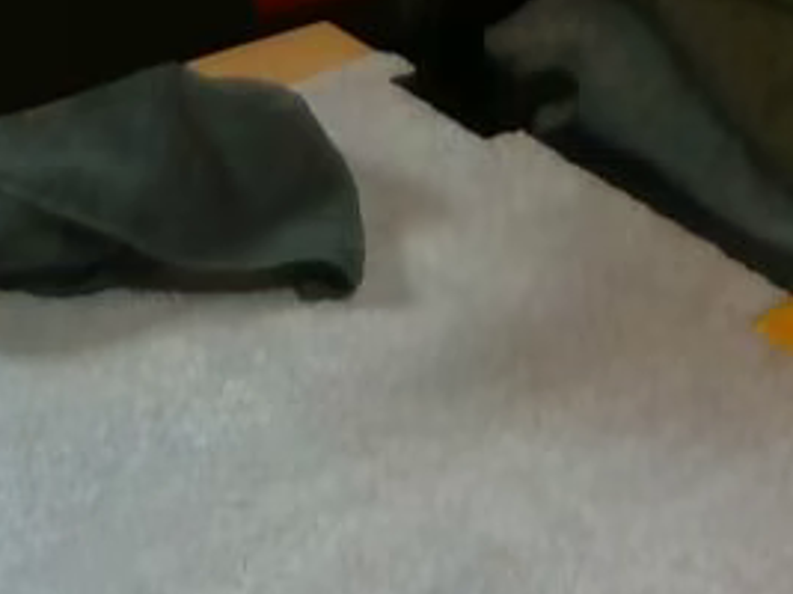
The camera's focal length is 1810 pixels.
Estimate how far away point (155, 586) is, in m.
0.541
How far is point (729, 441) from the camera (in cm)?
61.4
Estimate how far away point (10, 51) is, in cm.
83.5
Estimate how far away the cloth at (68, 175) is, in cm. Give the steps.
Physical size ≈ 7.2 cm
Edge pixels: (64, 102), (76, 292)
Size in the image = √((76 − 64)² + (292 − 102)²) = 190 px
Distance = focal length × physical size / size in the image = 1810 × 7.2 / 190 = 68.6 cm
